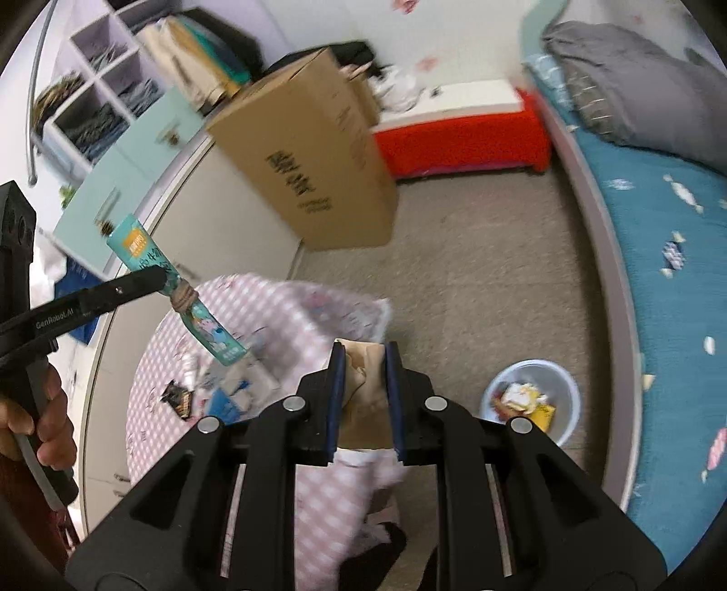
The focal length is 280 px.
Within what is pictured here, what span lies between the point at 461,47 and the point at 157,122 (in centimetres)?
133.6

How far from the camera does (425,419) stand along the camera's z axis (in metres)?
0.075

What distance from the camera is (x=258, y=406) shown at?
291mm

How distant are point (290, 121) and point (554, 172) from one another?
1208 millimetres

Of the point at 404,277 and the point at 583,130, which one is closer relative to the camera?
the point at 583,130

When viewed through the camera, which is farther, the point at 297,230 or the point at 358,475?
the point at 297,230

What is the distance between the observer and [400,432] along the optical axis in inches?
2.77

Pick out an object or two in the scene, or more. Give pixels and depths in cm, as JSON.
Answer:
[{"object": "pale blue bin", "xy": [532, 400], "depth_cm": 63.6}, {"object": "tall cardboard box", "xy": [314, 164], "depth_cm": 91.7}, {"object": "crumpled tan paper wad", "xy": [366, 368], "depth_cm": 10.9}, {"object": "twisted carton", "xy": [132, 246], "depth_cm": 14.7}, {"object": "black wrapper", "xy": [180, 400], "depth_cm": 33.4}]

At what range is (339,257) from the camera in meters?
1.331

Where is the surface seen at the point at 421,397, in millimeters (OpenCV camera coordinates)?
(18, 38, 85)

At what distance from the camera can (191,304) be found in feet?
0.588

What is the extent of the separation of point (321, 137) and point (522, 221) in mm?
867

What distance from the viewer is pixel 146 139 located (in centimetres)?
67.1

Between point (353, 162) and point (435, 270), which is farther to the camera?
point (435, 270)

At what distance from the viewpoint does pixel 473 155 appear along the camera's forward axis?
1109 mm

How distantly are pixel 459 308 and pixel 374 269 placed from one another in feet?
1.350

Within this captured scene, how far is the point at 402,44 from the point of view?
97.4 cm

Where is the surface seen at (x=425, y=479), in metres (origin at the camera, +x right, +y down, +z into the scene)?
(0.195, 0.641, 0.719)
